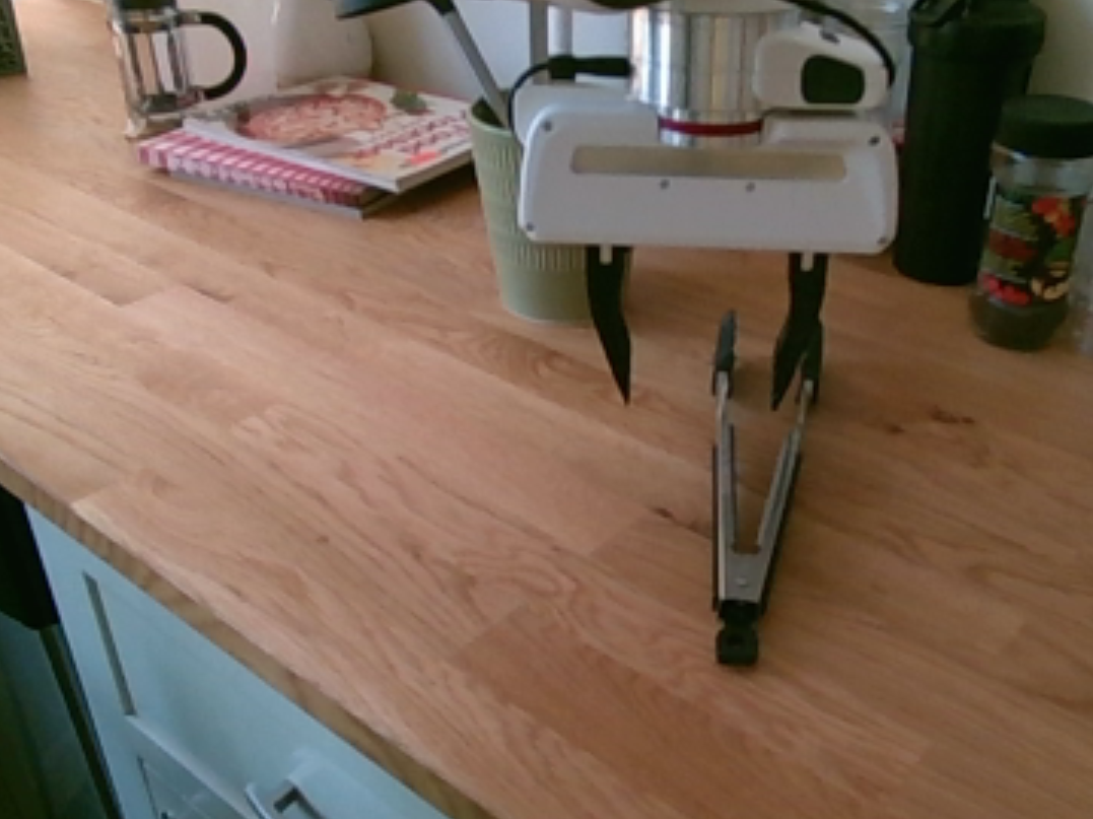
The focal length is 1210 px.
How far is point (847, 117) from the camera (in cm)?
59.1
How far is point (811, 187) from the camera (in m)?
0.617
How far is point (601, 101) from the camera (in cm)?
61.0
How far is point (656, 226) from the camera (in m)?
0.633
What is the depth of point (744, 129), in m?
0.599
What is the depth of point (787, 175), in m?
0.615
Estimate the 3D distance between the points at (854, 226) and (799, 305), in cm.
5.4
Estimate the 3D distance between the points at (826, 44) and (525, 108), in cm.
15.6
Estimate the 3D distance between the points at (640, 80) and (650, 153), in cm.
4.1
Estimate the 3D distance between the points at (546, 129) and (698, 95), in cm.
8.5
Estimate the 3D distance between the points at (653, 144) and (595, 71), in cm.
4.7
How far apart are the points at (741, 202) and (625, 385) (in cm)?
12.5
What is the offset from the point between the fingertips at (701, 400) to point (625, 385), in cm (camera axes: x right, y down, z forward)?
-4.4, -0.9, -1.2
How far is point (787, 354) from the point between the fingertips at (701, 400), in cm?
5.9
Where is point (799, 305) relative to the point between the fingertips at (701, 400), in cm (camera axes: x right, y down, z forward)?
5.0, -5.1, -4.1
